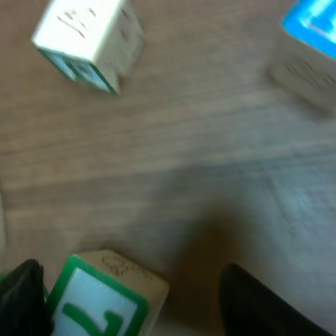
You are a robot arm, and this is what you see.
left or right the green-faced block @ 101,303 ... left
